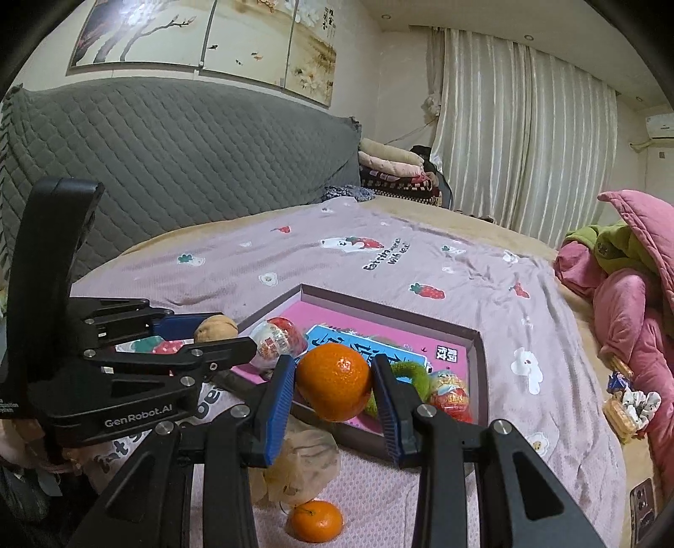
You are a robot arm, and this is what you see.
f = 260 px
Width of the orange @ (333, 377) please. Answer in a sentence.
My estimate is 3 cm.
Distance from the grey quilted headboard @ (179, 153) to the orange @ (333, 377)? Tell me briefly.
Around 89 cm.
Which has the larger depth value, the grey quilted headboard or the orange @ (333, 377)? Tell me briefly.
The grey quilted headboard, I'd say.
